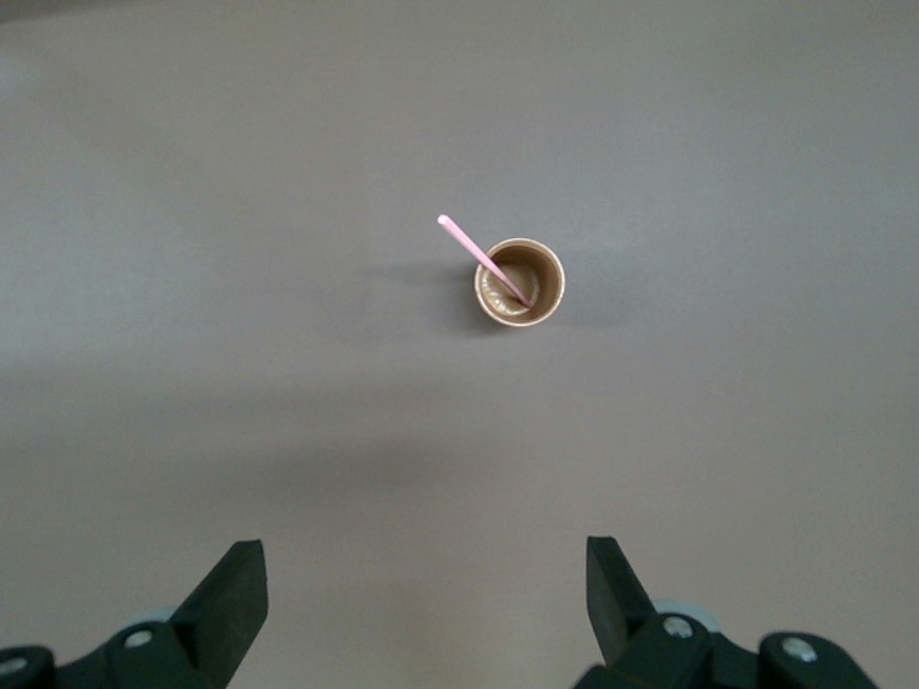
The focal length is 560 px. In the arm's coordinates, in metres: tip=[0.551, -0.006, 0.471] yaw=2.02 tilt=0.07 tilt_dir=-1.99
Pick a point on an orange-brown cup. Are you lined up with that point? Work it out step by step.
Orange-brown cup: at (556, 279)
Spot straight below the gripper: (468, 372)
Gap right in the picture ~ 0.088 m
Gap up in the picture ~ 0.099 m
Picture right, in the arm's axes = (cos(yaw), sin(yaw)) = (cos(2.02), sin(2.02)) = (-0.434, 0.901)
Picture up, in the arm's axes = (-sin(yaw), cos(yaw)) = (-0.901, -0.434)
Move = gap right * picture right + gap up * picture up = 0.088 * (-0.434, 0.901) + 0.099 * (-0.901, -0.434) = (-0.127, 0.036) m
New position = tip + move = (0.551, -0.006) + (-0.127, 0.036) = (0.424, 0.030) m
Length of the move = sqrt((-0.127)**2 + 0.036**2) = 0.132 m
Lined up (within 0.02 m)? 0.132 >= 0.02, so no
